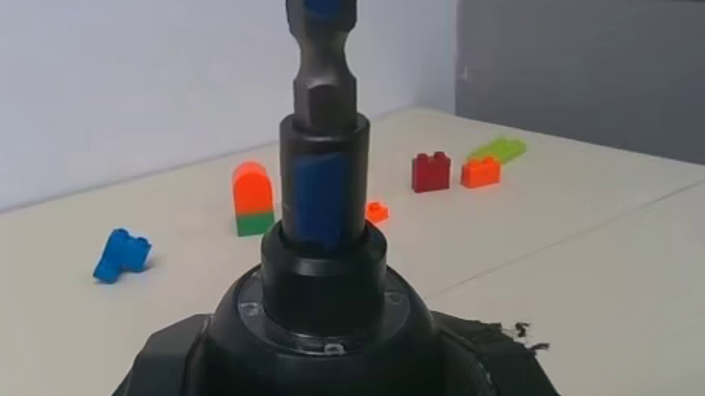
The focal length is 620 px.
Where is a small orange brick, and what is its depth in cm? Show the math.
Pixel: (480, 174)
Edge pixels: (461, 176), (499, 168)
Size in pixels = sqrt((499 - 461)**2 + (176 - 168)**2) = 39 px
Real size ~ 3.6 cm
Distance = focal length * real size / size in pixels = 620 * 3.6 / 39 = 57.2 cm
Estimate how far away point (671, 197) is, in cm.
50.8
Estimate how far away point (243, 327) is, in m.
0.082
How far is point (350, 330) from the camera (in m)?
0.078
